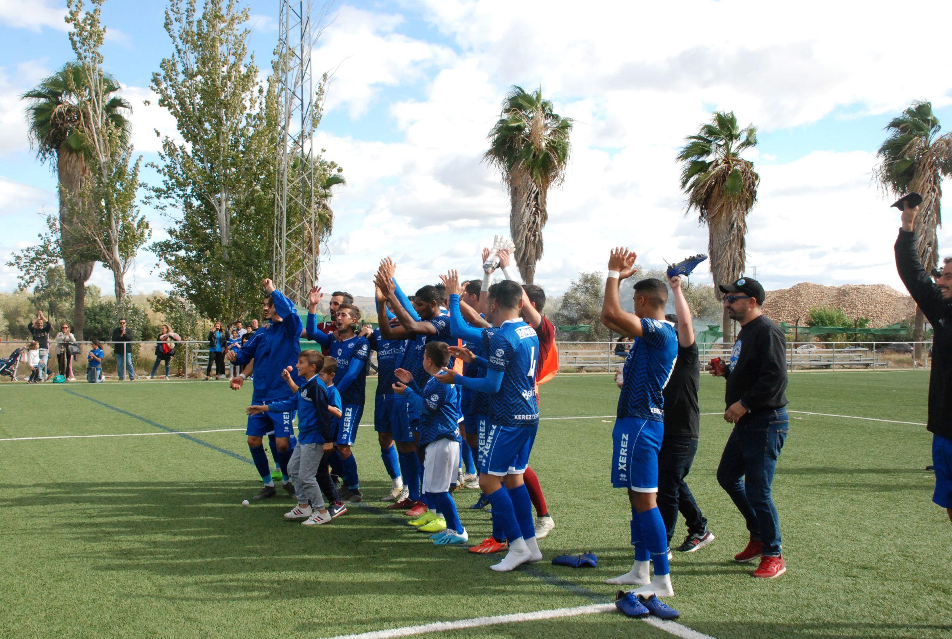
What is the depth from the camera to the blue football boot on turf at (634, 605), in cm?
381.4
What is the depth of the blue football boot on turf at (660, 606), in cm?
379.5
